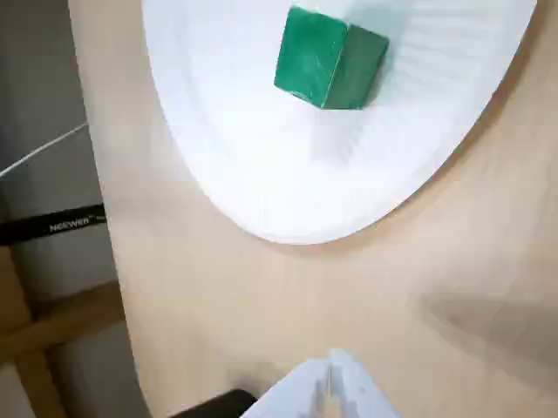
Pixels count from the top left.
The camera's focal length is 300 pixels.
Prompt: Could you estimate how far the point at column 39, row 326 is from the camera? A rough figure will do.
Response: 63 centimetres

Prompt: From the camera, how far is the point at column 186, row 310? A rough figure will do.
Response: 25 centimetres

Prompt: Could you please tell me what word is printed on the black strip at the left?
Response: NEEWER

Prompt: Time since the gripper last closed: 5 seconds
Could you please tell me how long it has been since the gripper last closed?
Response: It has been 5 seconds since the gripper last closed.

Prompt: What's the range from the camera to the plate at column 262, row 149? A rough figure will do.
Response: 14 centimetres

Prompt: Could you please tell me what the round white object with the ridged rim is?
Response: A paper plate

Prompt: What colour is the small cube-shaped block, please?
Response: The block is green.

